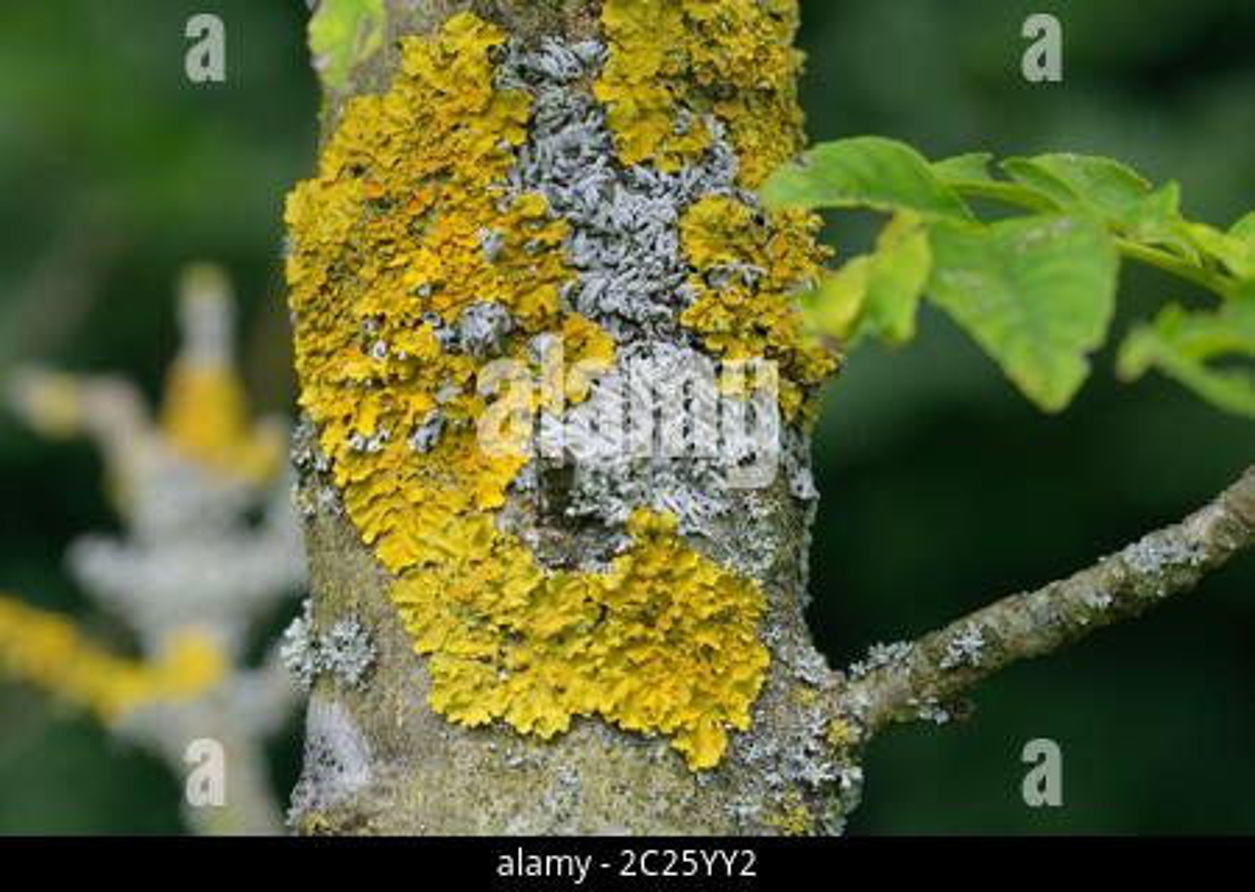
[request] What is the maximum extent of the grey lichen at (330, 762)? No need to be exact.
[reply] I'd say 2 cm.
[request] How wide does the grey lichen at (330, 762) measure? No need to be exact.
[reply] Around 1 cm, I'd say.
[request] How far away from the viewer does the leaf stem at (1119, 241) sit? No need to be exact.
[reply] Its depth is about 46 cm.
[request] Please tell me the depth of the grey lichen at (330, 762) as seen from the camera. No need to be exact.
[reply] Roughly 51 cm.
